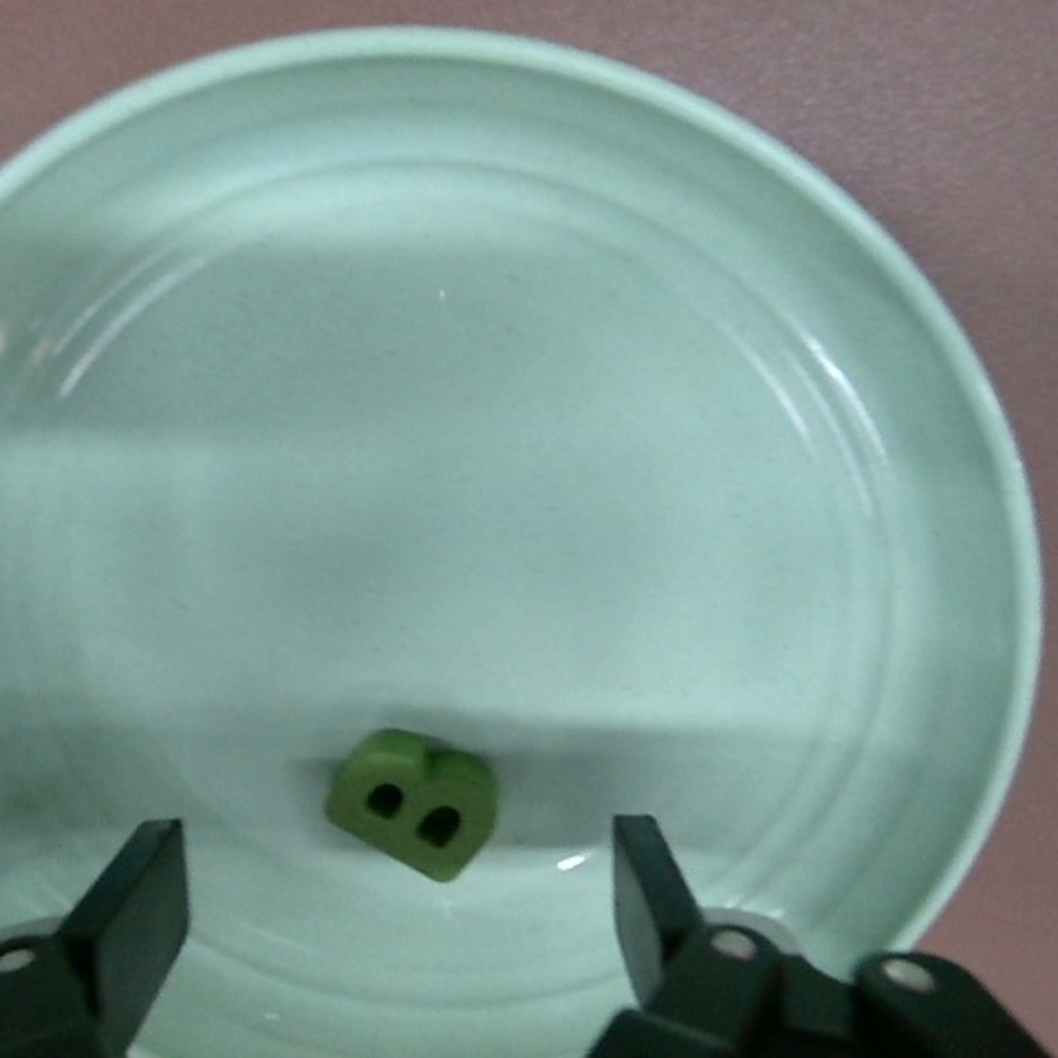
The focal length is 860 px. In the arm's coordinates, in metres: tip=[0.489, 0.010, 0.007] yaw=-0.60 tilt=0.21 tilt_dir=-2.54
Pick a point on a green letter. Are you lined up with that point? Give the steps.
Green letter: pixel (413, 803)
Going straight down, the gripper lands at: (399, 838)
Offset right in the image ~ 0.003 m
Offset up in the image ~ 0.008 m
Image right, in the arm's axes = (cos(yaw), sin(yaw)) = (cos(-0.60), sin(-0.60)) = (0.825, -0.565)
Image up, in the arm's axes = (-sin(yaw), cos(yaw)) = (0.565, 0.825)
Move = offset right * image right + offset up * image up = 0.003 * (0.825, -0.565) + 0.008 * (0.565, 0.825) = (0.007, 0.005) m
Target = tip + move = (0.489, 0.010) + (0.007, 0.005) = (0.496, 0.015) m
Length of the move = sqrt(0.007**2 + 0.005**2) = 0.009 m
Lined up (within 0.02 m)? 0.009 < 0.02, so yes
